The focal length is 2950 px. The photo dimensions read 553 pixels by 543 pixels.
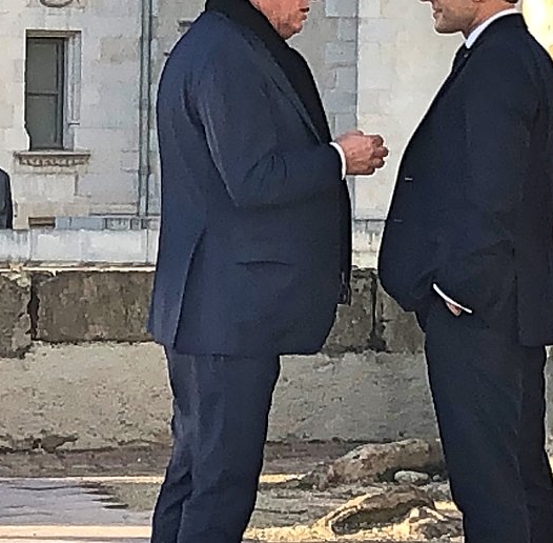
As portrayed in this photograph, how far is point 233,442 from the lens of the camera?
296 inches

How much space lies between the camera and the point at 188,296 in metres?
7.50

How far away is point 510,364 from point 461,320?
0.57 ft

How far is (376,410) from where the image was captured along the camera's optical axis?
14.1m

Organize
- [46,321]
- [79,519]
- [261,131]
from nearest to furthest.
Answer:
[261,131] < [79,519] < [46,321]

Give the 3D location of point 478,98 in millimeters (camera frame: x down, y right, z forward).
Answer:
(-437, 512, 7432)

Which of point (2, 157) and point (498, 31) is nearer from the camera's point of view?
point (498, 31)

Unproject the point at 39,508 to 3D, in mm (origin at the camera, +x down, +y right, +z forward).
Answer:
(937, -936, 11690)

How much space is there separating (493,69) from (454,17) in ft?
0.86

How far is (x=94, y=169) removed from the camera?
4163cm

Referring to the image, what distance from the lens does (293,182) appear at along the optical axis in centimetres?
740

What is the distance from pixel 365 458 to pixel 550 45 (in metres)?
1.92

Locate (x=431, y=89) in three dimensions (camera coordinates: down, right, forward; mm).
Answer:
(-2509, 2144, 40674)

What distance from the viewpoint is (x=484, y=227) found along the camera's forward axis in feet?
24.3

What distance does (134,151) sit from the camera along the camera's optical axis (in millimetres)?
41948

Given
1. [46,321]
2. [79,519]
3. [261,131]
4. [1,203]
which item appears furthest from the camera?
[1,203]

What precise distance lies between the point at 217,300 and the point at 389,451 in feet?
17.2

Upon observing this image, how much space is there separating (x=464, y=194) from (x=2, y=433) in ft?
21.1

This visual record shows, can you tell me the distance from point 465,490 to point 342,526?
3561 millimetres

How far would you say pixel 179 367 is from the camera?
763 centimetres

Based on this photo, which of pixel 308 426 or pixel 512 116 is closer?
pixel 512 116

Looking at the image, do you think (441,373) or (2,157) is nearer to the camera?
(441,373)

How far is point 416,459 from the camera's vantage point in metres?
12.7
